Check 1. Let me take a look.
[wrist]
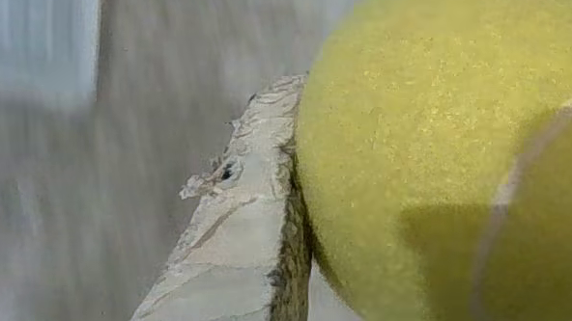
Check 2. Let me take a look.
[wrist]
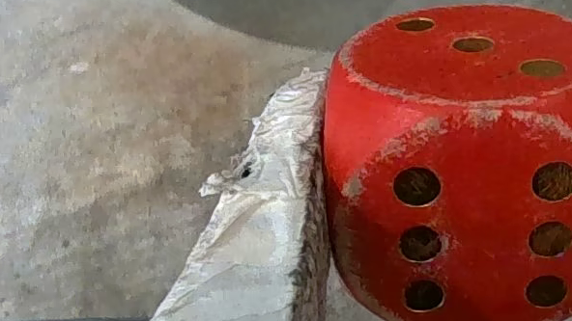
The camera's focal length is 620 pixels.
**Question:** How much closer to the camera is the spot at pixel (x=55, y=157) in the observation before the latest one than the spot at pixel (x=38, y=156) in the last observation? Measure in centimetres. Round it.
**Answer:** 38

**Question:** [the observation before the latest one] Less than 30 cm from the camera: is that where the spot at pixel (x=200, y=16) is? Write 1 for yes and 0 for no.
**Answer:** 0

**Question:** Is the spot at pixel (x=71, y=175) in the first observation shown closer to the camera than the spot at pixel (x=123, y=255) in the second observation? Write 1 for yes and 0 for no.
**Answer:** 1

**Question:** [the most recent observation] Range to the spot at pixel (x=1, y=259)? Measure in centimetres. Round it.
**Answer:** 85

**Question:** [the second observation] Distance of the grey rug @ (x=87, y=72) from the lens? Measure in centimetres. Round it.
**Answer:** 93

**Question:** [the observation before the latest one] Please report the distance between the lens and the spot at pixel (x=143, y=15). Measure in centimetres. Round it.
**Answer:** 47

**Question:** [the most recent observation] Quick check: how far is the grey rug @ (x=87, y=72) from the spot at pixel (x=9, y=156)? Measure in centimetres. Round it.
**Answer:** 15

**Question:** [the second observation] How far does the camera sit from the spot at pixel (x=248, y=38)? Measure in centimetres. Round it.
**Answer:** 88

